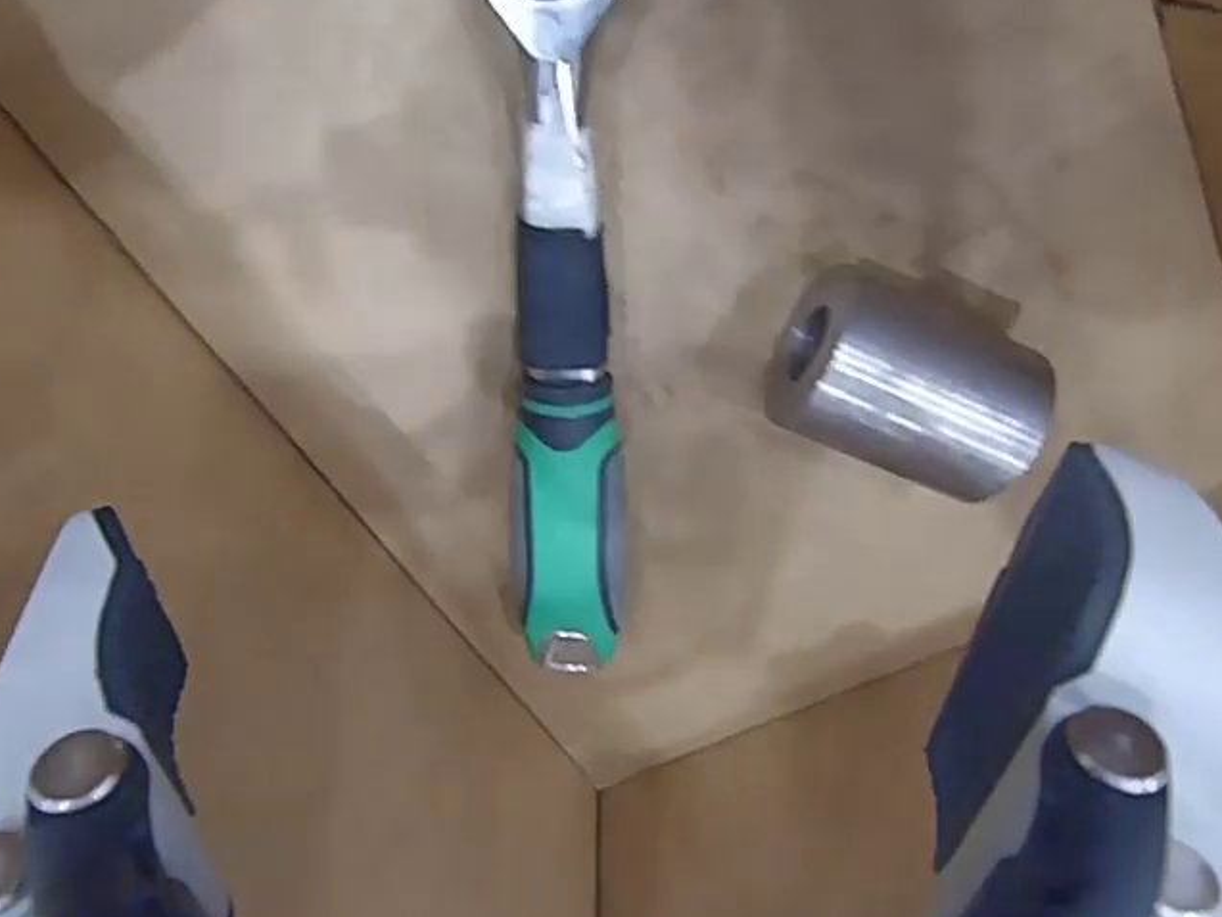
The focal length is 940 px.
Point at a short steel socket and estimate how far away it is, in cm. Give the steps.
Position in the image: (910, 382)
Edges: (879, 467), (952, 300)
Size in pixels = √((952 - 879)² + (467 - 300)²) = 182 px
True size ≈ 4.0 cm
Distance = focal length · true size / size in pixels = 940 · 4.0 / 182 = 20.7 cm
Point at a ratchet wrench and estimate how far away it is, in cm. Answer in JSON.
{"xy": [563, 252], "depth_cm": 20.4}
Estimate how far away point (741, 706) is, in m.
0.293
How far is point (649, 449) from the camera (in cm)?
24.6
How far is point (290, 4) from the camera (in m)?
0.193
